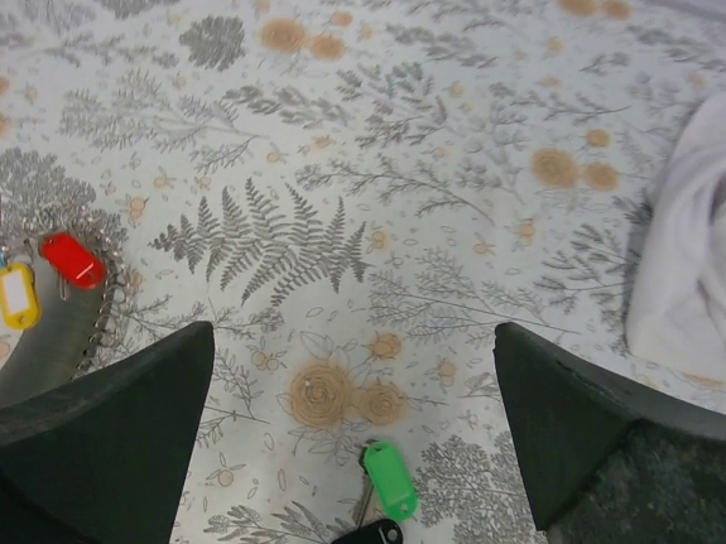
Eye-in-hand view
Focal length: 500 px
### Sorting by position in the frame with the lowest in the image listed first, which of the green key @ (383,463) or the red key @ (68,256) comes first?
the green key

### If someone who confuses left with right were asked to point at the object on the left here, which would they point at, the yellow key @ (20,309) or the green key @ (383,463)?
the green key

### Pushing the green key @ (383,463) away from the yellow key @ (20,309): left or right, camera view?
right

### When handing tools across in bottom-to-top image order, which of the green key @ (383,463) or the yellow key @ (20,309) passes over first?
the green key

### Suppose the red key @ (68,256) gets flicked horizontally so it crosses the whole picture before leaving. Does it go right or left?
right

